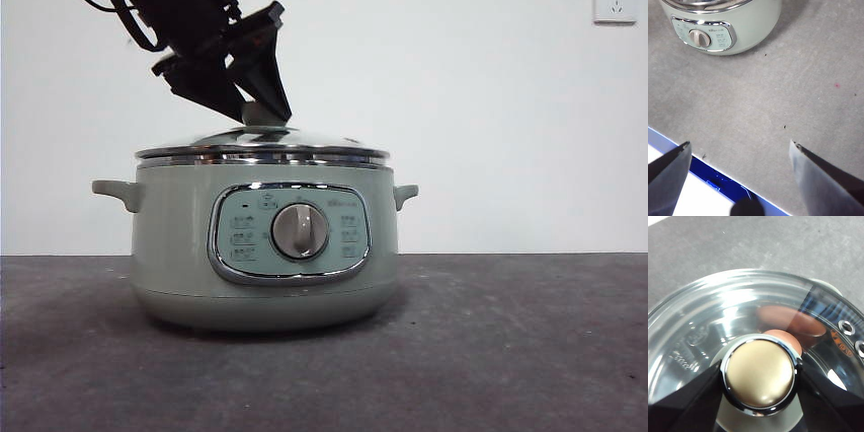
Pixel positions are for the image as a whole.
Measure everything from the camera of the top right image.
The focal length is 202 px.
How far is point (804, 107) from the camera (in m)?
0.392
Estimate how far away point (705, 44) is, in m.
0.374
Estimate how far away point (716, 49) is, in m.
0.391
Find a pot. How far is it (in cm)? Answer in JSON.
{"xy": [750, 22], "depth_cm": 35.8}
